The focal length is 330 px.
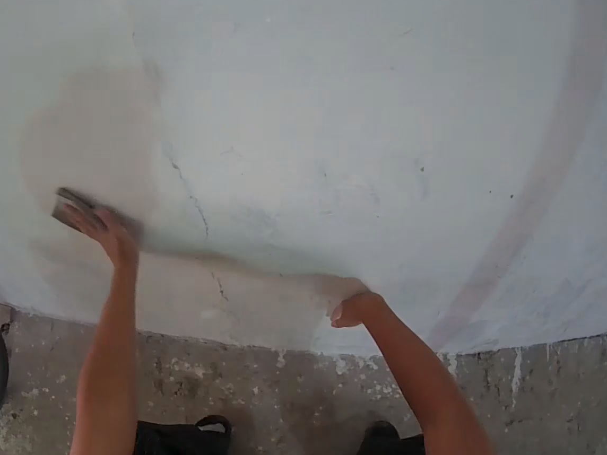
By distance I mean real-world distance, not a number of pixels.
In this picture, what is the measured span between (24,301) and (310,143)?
110.4 cm

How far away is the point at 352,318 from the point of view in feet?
1.778

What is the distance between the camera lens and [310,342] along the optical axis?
793 millimetres

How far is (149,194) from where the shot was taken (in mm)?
438

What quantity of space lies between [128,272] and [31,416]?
0.802m

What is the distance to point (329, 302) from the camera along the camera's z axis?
0.637 meters

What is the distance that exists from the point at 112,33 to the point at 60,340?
991 millimetres

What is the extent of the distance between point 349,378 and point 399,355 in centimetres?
46.7

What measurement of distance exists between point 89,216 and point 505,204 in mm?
651

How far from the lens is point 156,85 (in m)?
0.313

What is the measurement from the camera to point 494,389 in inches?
30.20

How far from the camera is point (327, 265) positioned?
551 millimetres

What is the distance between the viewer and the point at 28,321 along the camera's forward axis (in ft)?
2.812

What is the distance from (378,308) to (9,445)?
44.96 inches

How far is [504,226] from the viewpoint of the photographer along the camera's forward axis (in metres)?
0.455

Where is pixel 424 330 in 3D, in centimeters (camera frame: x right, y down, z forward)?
(29.8, 23.7, 71.5)

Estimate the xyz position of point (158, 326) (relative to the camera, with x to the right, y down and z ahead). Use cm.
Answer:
(-38.7, 27.1, 79.3)

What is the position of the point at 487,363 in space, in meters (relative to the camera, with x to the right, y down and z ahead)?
(0.579, 0.391, 0.815)
